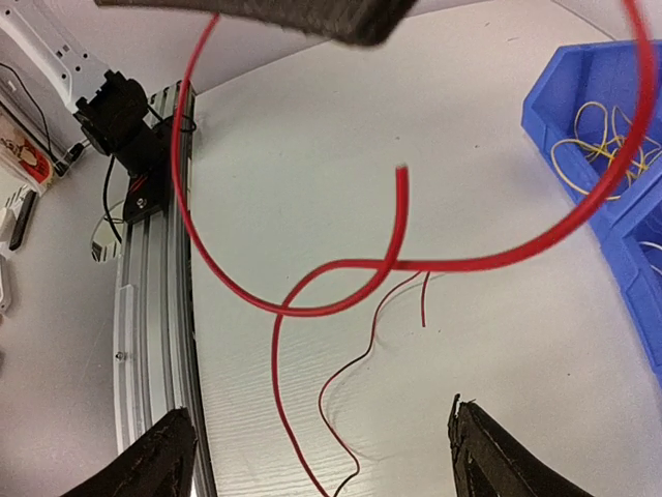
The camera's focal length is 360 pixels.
**Question:** what correction lines the end effector up with the divided blue plastic bin at pixel column 582, row 72? horizontal and vertical
A rough figure will do.
**Answer:** 25cm right, 13cm up

**Question:** In gripper-forward terms, how far away is the divided blue plastic bin at pixel column 582, row 72 from the tips? A rough figure will do.
**Answer:** 23cm

